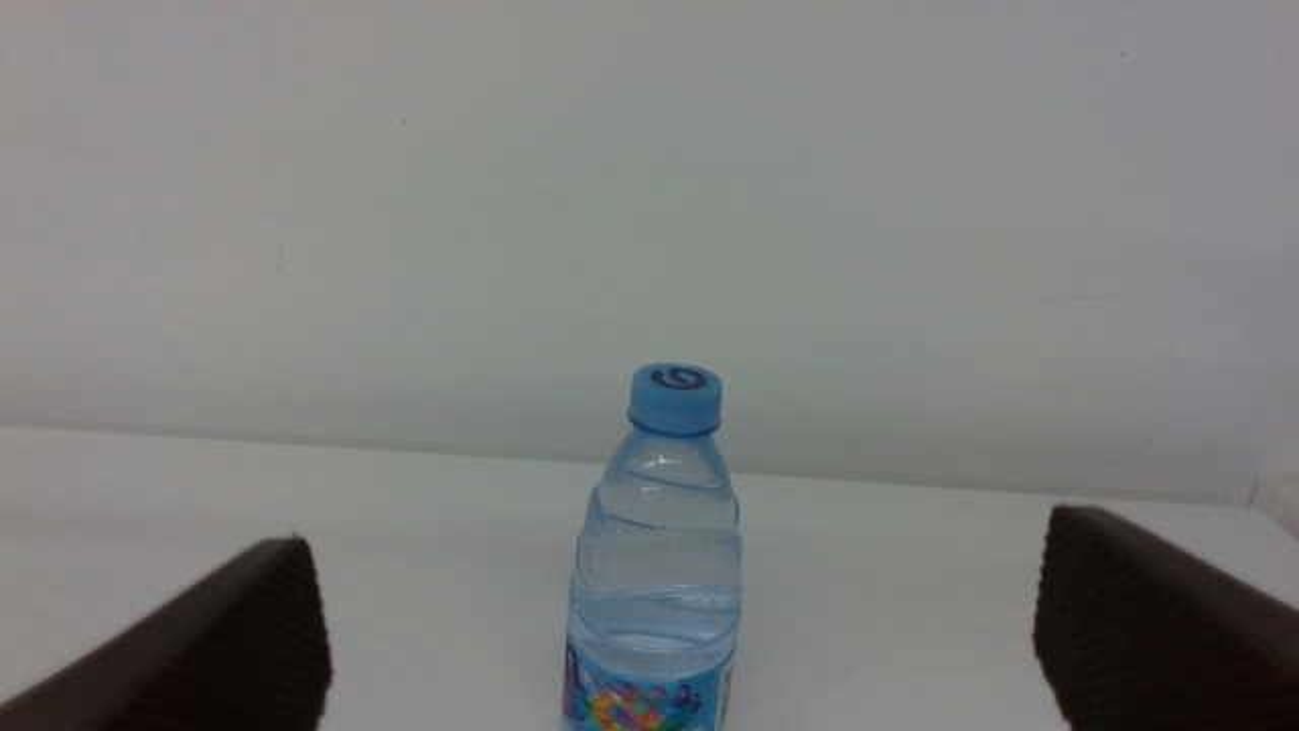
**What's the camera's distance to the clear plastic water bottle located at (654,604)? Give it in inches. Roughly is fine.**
14 inches

